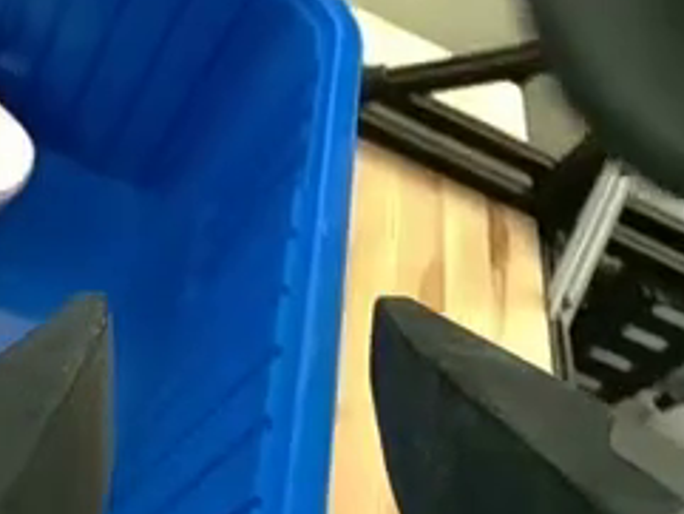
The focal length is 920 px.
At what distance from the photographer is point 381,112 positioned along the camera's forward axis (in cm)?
80.4

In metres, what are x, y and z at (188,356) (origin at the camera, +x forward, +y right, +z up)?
(0.476, -0.080, -0.051)

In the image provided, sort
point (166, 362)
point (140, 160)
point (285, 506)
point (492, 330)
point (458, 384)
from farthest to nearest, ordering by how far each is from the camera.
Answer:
point (492, 330) → point (140, 160) → point (166, 362) → point (285, 506) → point (458, 384)

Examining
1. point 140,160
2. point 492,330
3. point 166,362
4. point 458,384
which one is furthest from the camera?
point 492,330

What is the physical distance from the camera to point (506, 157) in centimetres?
86.0

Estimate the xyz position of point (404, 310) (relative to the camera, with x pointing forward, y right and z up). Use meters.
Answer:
(0.106, 0.006, -0.006)

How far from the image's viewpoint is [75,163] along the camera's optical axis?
23.88 inches

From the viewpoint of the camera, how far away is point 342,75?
1.593ft

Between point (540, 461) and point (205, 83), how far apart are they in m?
0.517

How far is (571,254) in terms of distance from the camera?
0.806 meters

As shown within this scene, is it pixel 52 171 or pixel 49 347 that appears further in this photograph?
pixel 52 171

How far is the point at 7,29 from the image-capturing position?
0.538 metres

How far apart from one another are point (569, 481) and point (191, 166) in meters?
0.545

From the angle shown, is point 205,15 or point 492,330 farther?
point 492,330

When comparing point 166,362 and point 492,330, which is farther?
point 492,330

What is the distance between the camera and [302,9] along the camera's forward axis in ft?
1.693

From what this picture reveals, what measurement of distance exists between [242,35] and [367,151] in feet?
0.890

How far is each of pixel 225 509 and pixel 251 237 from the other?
0.156 m

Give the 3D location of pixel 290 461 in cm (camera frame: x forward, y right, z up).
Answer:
(33.8, -2.0, -7.2)

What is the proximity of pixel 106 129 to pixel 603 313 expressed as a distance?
0.541 meters

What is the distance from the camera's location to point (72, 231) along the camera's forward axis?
1.889 ft

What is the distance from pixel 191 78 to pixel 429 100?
316 millimetres

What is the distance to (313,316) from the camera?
15.04 inches
